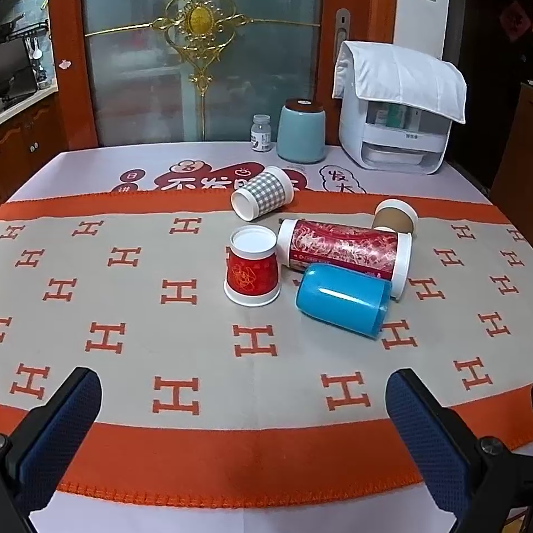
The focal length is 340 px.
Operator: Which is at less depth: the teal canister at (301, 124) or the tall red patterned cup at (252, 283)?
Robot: The tall red patterned cup
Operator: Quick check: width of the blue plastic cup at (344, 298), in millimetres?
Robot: About 64 millimetres
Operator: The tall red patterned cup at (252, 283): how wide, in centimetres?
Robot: About 5.9 centimetres
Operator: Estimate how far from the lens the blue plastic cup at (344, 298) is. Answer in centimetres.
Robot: About 35.8 centimetres
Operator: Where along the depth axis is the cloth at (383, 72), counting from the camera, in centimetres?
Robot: About 56.4 centimetres
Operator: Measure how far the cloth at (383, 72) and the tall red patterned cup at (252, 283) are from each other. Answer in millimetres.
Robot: About 542 millimetres
